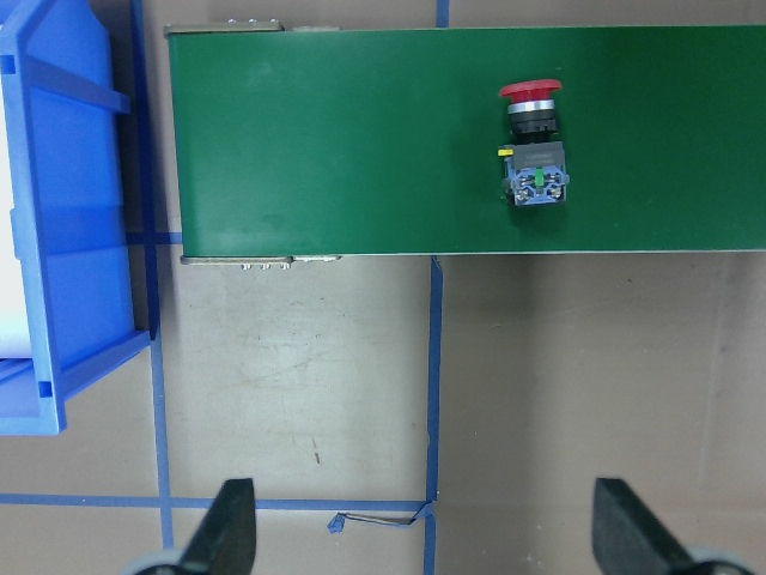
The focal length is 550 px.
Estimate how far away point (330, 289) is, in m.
0.468
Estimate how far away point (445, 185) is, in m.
0.385
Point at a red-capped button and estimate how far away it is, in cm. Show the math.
Location: (530, 90)
Opposite edges: (499, 94), (560, 87)
Size in the image = √((560 - 499)² + (94 - 87)²) = 61 px
True size ≈ 4.0 cm
Distance = focal length · true size / size in the image = 550 · 4.0 / 61 = 36.1 cm
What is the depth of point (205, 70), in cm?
37.3
